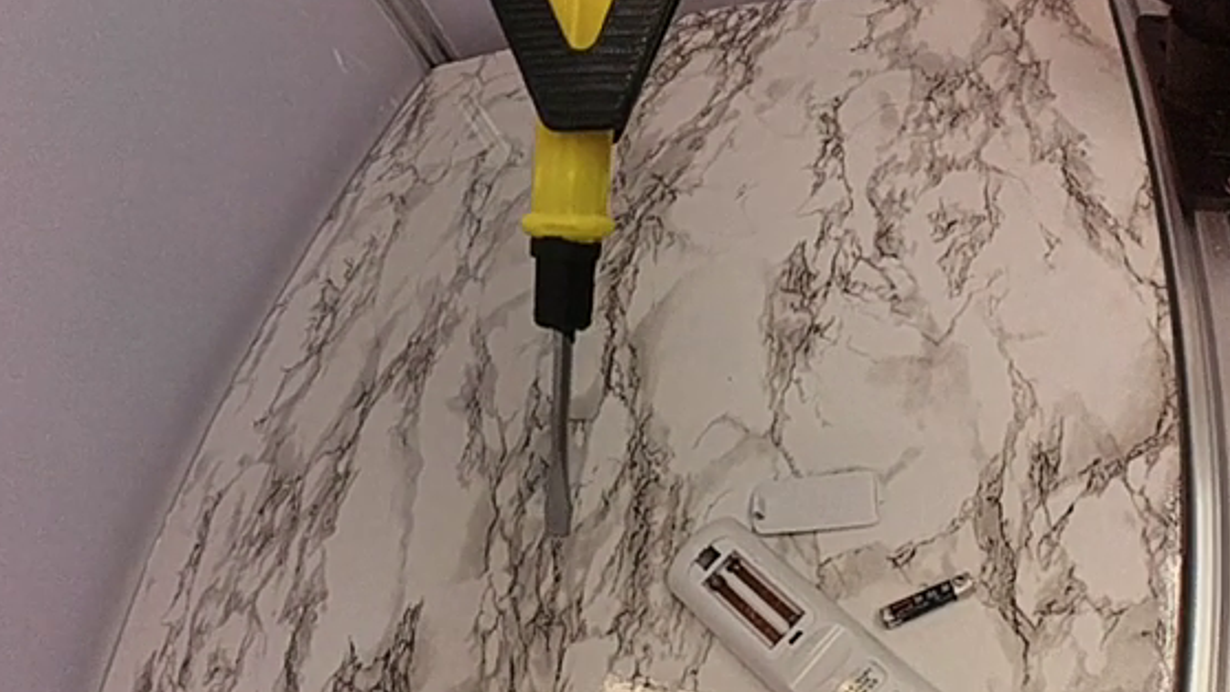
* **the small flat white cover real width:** 28mm
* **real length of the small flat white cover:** 60mm
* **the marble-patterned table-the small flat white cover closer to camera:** the small flat white cover
